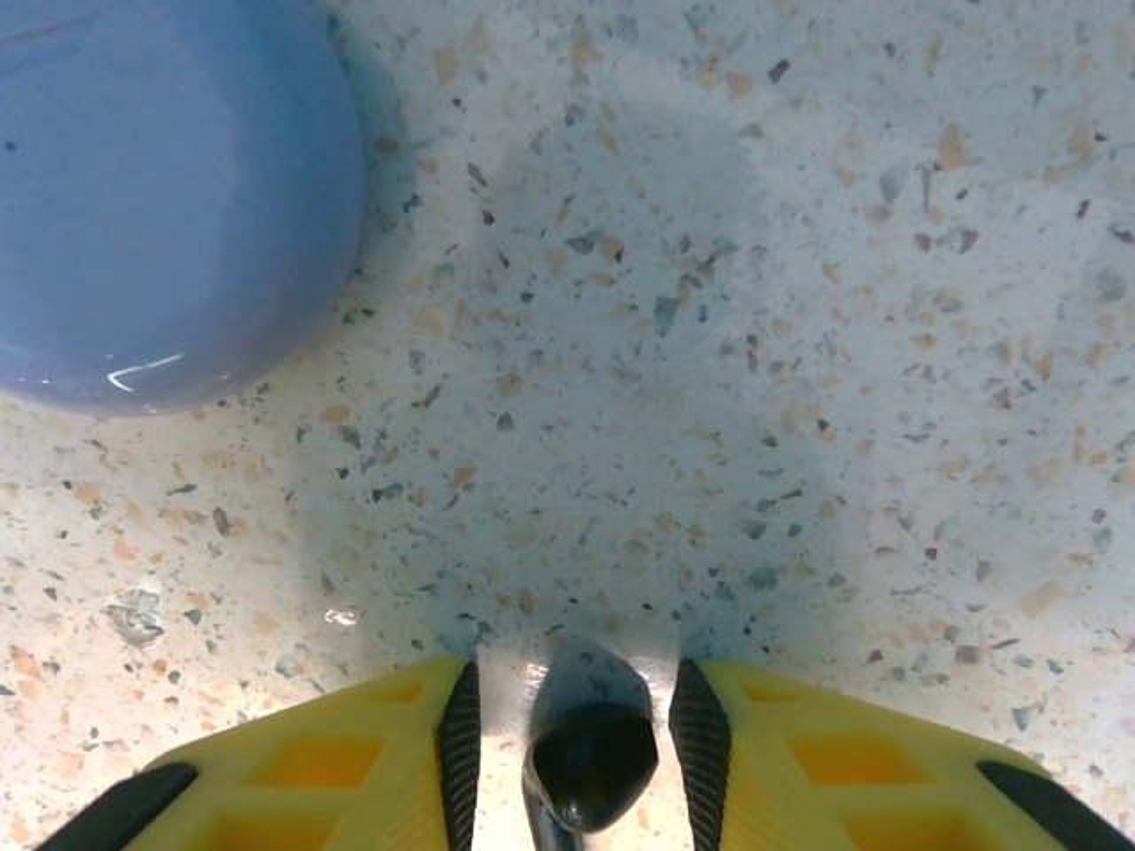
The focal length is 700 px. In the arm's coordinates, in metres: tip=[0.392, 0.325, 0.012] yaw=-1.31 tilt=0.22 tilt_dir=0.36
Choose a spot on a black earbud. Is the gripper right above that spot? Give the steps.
Black earbud: pixel (594, 765)
Going straight down, the gripper lands at: (580, 690)
Gap right in the image ≈ 0.003 m
Gap up in the image ≈ -0.006 m
Image right, in the arm's axes = (cos(yaw), sin(yaw)) = (cos(-1.31), sin(-1.31)) = (0.258, -0.966)
Image up, in the arm's axes = (-sin(yaw), cos(yaw)) = (0.966, 0.258)
Move = gap right × image right + gap up × image up = 0.003 × (0.258, -0.966) + (-0.006) × (0.966, 0.258) = (-0.005, -0.004) m
New position = tip + move = (0.392, 0.325) + (-0.005, -0.004) = (0.387, 0.321) m
Length of the move = √((-0.005)² + (-0.004)²) = 0.006 m
Lined up (within 0.02 m)? 0.006 < 0.02, so yes
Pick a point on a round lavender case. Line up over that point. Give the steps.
Round lavender case: pixel (151, 195)
Going straight down, the gripper lands at: (580, 690)
Gap right in the image ≈ -0.035 m
Gap up in the image ≈ 0.061 m
Image right, in the arm's axes = (cos(yaw), sin(yaw)) = (cos(-1.31), sin(-1.31)) = (0.258, -0.966)
Image up, in the arm's axes = (-sin(yaw), cos(yaw)) = (0.966, 0.258)
Move = gap right × image right + gap up × image up = -0.035 × (0.258, -0.966) + 0.061 × (0.966, 0.258) = (0.050, 0.050) m
New position = tip + move = (0.392, 0.325) + (0.050, 0.050) = (0.442, 0.375) m
Length of the move = √(0.050² + 0.050²) = 0.071 m
Lined up already (within 0.02 m)? 0.071 ≥ 0.02, so no
